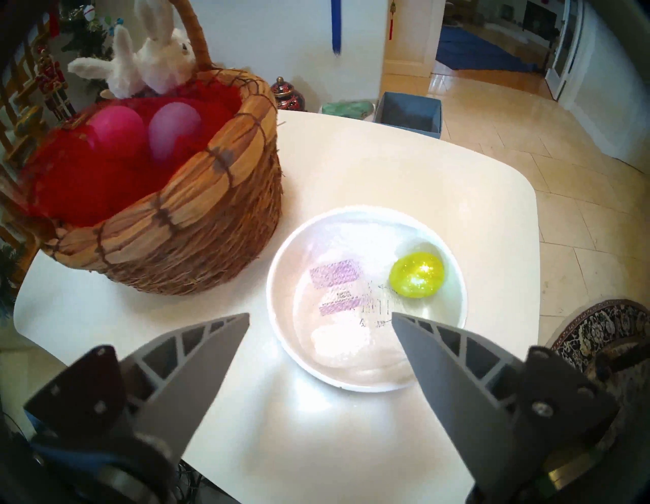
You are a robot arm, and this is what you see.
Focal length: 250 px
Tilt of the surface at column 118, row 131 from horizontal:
47°
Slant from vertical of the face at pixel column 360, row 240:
27°
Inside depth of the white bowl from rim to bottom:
4.2 centimetres
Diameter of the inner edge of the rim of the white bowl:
12.9 centimetres
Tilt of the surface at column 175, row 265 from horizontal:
78°
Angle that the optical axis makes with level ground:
58°
